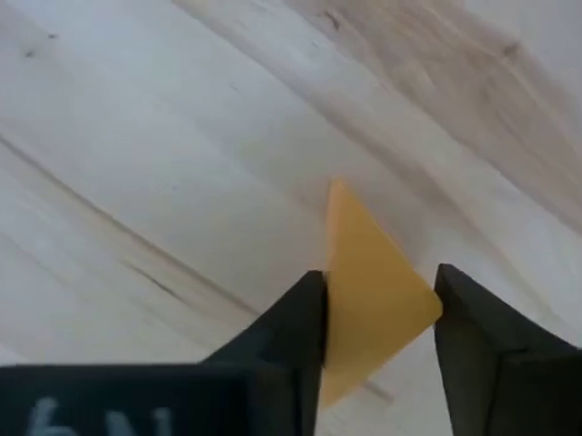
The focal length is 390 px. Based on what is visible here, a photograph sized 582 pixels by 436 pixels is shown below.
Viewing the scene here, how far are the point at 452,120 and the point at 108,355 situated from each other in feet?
0.416

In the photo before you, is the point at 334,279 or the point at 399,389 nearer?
the point at 334,279

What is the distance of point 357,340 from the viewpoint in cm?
9.2

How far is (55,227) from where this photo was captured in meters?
0.121

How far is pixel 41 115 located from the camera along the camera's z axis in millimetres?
116

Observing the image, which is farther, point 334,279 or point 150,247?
point 150,247

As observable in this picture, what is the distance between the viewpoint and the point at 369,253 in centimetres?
9.4

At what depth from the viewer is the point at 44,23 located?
111 millimetres

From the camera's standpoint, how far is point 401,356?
0.122 metres

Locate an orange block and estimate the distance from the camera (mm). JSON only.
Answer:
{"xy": [370, 297], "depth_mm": 92}

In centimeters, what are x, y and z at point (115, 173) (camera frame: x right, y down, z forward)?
(-5.0, -1.3, 11.7)

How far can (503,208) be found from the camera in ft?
0.369

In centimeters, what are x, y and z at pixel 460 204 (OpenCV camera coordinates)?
(5.1, -0.4, 11.3)

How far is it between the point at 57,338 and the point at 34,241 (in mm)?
31

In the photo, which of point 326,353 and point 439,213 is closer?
point 326,353

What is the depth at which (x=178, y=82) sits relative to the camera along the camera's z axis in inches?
4.41

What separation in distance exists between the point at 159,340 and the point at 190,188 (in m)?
0.049
